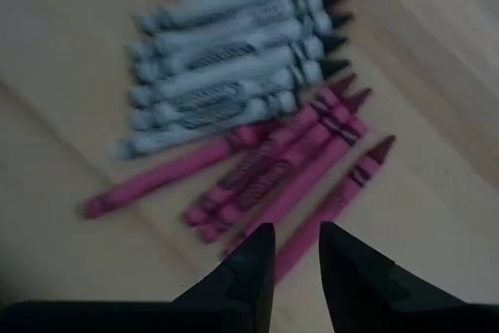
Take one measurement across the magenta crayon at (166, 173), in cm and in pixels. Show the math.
Physical span ≈ 9.0 cm
Endpoints: (84, 211), (276, 123)
Span in pixels = √((276 − 84)² + (211 − 123)²) = 211 px
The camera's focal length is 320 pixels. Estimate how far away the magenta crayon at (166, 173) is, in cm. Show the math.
Depth = focal length × physical span / span in pixels = 320 × 9.0 / 211 = 13.6 cm
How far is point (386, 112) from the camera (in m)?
0.13
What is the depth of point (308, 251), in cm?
13.9
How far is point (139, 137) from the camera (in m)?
0.13
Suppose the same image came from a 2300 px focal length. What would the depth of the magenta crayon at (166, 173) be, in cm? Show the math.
Depth = focal length × physical span / span in pixels = 2300 × 9.0 / 211 = 98.1 cm
